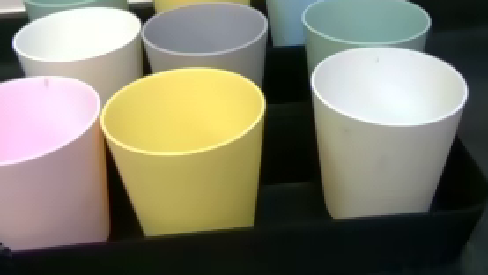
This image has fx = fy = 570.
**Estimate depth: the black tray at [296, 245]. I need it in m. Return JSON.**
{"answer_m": 0.269}

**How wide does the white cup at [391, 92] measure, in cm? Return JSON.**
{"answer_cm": 6.2}

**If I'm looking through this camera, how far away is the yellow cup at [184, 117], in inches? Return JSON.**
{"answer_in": 11.8}

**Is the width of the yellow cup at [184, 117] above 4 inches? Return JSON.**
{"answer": false}

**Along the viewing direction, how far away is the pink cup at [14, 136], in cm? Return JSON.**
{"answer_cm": 28.4}

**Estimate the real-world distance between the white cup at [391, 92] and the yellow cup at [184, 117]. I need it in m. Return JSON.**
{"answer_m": 0.108}

